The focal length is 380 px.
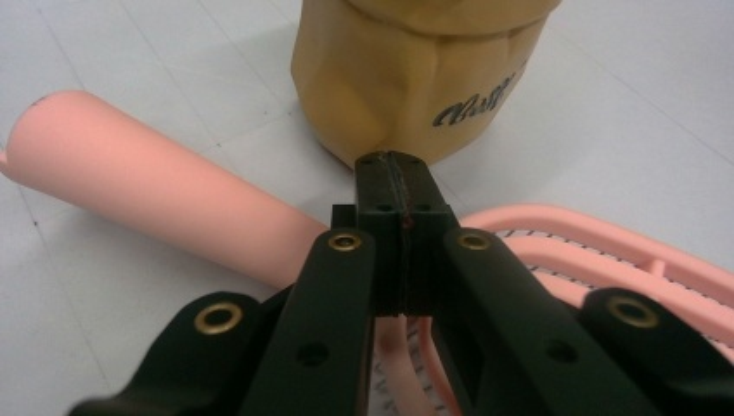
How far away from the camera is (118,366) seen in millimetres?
101

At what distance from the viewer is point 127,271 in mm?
114

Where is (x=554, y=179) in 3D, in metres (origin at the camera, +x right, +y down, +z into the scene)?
(0.076, -0.012, 0.151)

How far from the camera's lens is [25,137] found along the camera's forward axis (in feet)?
0.296

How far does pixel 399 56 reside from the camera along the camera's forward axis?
3.76 inches

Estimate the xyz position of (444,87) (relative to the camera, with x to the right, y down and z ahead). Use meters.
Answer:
(0.021, -0.033, 0.103)

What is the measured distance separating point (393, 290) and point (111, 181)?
0.249ft

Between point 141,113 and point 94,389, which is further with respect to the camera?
point 141,113

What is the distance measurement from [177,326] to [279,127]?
4.04 inches

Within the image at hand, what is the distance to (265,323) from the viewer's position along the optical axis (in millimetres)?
63

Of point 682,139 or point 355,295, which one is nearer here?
point 355,295

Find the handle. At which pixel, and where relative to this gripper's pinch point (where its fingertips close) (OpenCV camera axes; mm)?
(163, 200), offset (-57, 3, -12)

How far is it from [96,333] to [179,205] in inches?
1.82

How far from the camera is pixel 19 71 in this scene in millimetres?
145

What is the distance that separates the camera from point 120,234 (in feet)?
0.390

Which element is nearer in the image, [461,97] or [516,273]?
[516,273]

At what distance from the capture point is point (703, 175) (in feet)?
0.533
